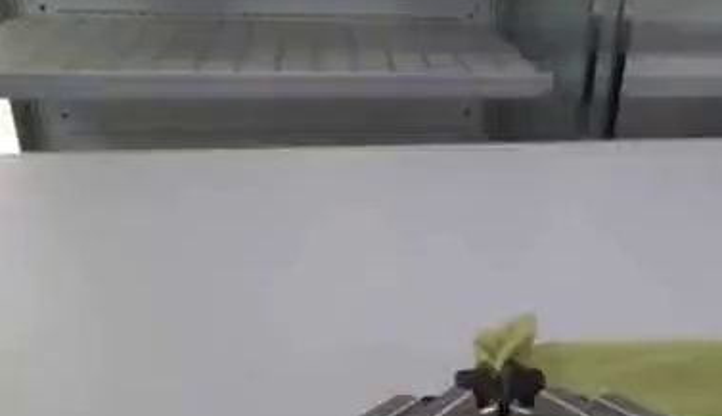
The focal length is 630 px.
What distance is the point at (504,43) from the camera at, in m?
I'd say 1.16 m.
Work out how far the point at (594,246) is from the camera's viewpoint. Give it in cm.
Roughly 36 cm from the viewpoint.
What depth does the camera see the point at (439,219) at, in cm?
Its depth is about 39 cm.
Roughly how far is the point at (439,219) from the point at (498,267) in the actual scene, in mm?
The distance is about 63 mm.
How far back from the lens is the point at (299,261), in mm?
Depth: 348 mm.
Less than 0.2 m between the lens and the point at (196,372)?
no
